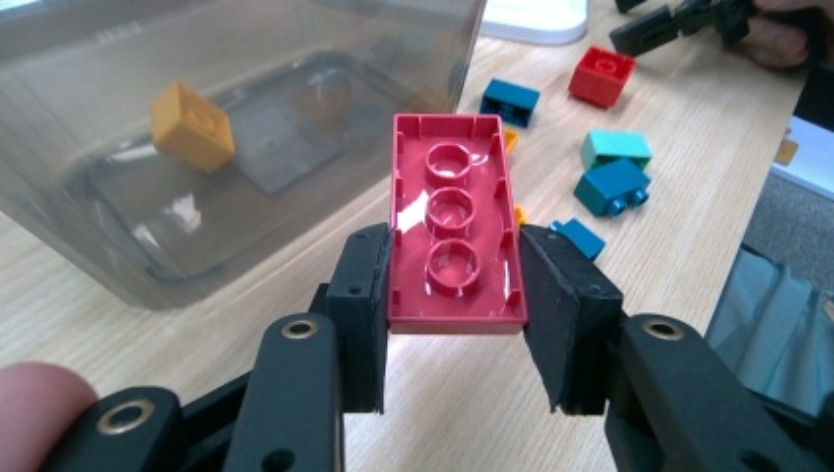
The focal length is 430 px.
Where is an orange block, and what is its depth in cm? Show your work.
Position in the image: (191, 126)
Edges: (179, 156), (207, 100)
Apparent size = sqrt((207 - 179)^2 + (156 - 100)^2) = 63 px
Actual size: about 1.9 cm
Distance = focal length * actual size / apparent size = 430 * 1.9 / 63 = 13.0 cm
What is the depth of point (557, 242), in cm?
9.3
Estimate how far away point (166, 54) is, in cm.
10.1
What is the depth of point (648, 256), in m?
0.21
